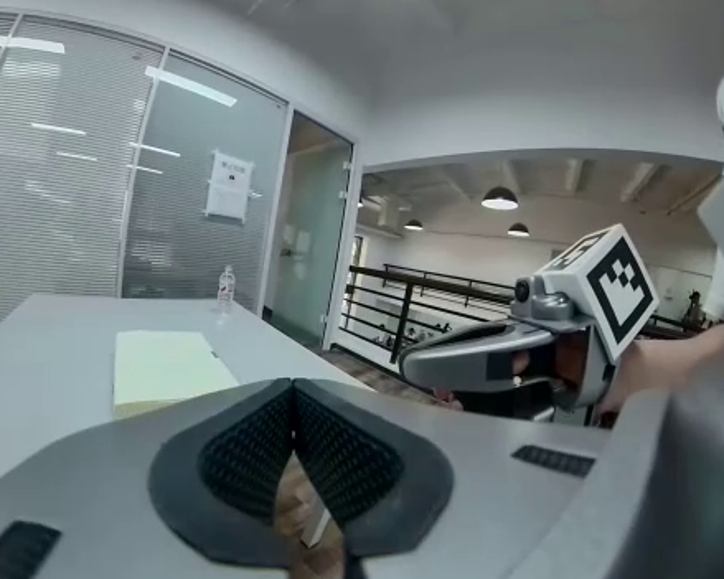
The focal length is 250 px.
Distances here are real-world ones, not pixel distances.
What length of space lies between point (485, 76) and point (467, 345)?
9.429 feet

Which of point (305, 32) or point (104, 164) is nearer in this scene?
point (104, 164)

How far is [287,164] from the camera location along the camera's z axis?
6.426 feet

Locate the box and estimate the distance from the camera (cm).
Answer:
[164, 368], 39.7 cm

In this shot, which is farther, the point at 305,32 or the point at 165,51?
the point at 305,32

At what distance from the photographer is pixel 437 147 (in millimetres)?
2166

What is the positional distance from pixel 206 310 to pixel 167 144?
3.755ft

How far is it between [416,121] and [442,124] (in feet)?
0.94

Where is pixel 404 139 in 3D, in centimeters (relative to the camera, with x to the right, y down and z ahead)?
(50.1, -150.1, 231.4)

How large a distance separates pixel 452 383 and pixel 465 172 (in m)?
3.53

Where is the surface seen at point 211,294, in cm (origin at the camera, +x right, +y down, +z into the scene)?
(-106.7, 5.9, 157.7)

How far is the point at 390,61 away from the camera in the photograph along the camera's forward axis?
7.628 ft

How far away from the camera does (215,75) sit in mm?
1156

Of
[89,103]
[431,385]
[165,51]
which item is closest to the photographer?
[431,385]

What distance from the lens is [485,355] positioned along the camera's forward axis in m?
0.15

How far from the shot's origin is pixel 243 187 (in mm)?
1568

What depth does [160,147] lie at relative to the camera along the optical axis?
1.05 m

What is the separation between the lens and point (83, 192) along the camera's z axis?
0.75m
